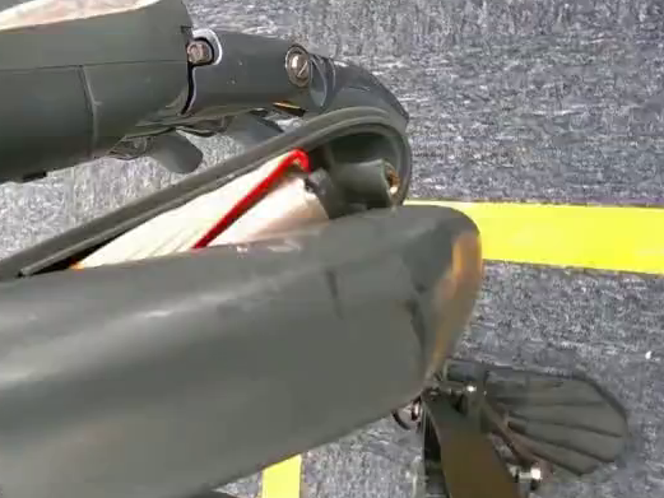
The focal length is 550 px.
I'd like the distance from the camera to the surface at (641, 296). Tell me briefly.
0.547 m or so.
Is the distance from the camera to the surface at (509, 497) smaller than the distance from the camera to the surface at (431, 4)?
Yes
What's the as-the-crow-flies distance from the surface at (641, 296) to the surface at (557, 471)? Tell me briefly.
I get 0.196 m.
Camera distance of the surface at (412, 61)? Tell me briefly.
The camera is 0.652 m from the surface at (412, 61).
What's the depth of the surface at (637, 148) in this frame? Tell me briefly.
Close to 0.548 m.
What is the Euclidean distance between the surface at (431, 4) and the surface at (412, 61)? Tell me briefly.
~0.065 m
